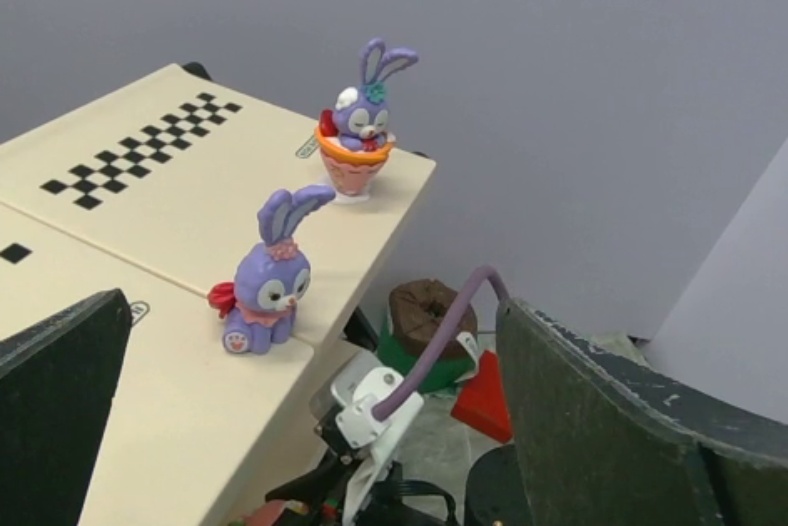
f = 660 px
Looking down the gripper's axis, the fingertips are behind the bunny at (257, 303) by 0.079 m.
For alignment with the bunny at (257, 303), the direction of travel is left.
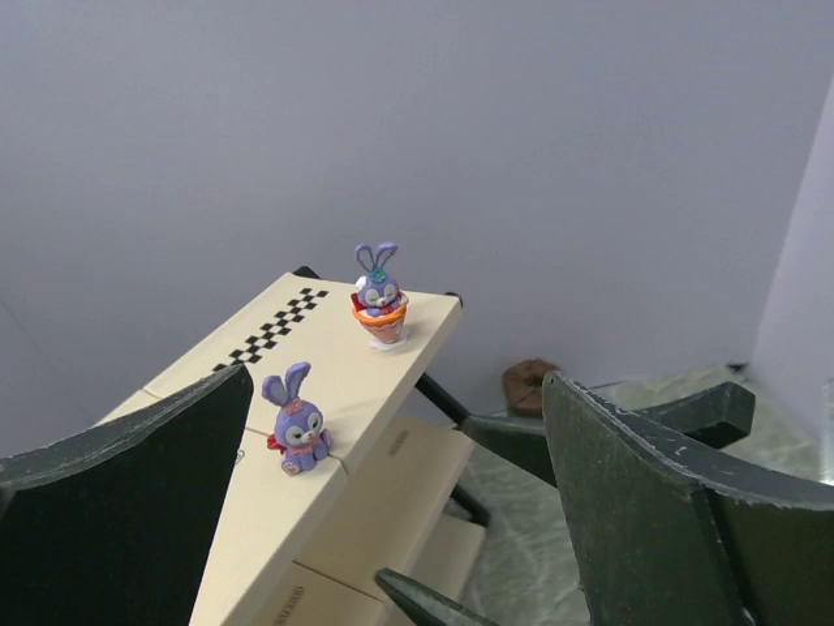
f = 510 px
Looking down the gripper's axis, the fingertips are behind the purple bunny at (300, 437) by 0.082 m.
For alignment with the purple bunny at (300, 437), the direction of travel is left.
